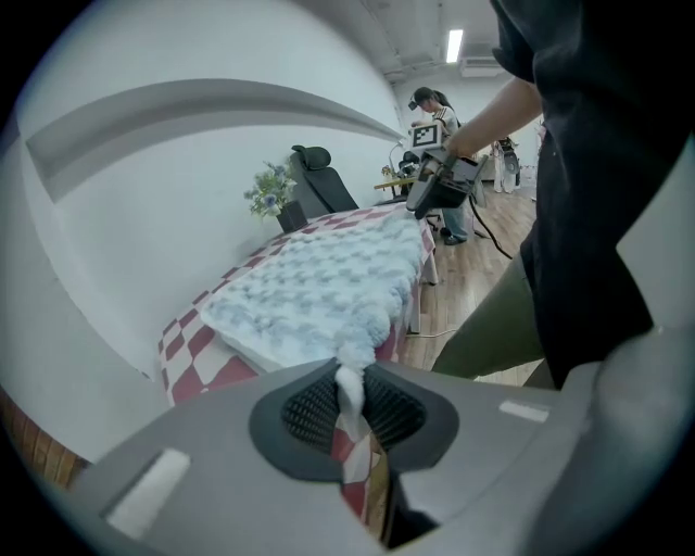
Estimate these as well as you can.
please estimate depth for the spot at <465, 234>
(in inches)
59.9 in from the camera.
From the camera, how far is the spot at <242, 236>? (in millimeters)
Its depth is about 635 mm.
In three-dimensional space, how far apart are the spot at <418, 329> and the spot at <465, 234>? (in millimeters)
Just about 1299 mm.
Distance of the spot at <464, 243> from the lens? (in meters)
1.533 m, roughly.
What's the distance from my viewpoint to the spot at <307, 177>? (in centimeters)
Looks like 72.4 cm.
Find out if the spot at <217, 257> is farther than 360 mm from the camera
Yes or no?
yes
